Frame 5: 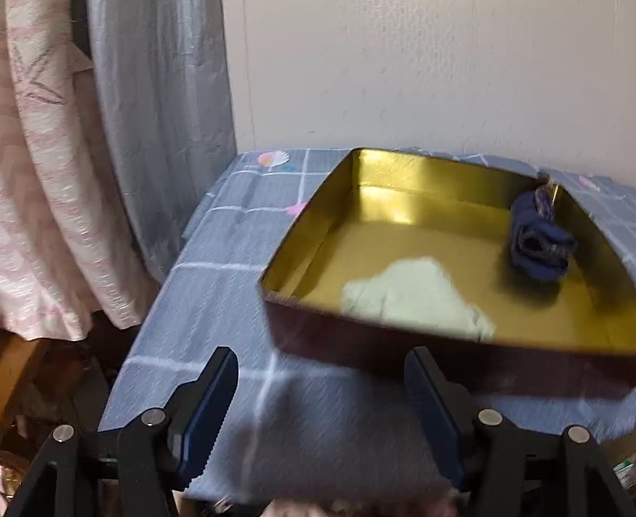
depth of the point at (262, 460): 14 cm.
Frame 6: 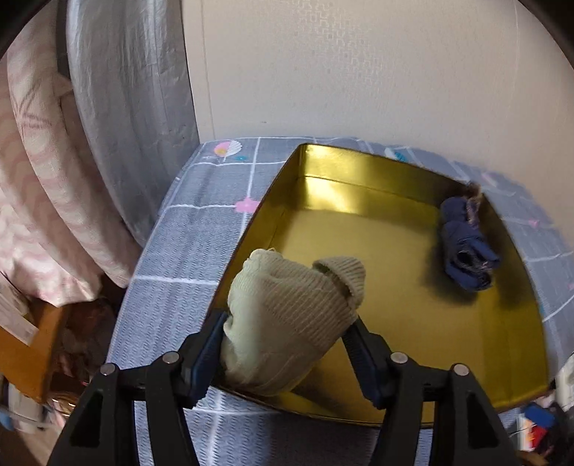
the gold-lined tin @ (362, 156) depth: 27 cm.
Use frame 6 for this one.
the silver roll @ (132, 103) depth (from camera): 31 cm.
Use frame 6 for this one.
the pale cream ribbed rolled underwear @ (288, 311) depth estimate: 9 cm.
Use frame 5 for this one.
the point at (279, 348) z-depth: 20 cm.
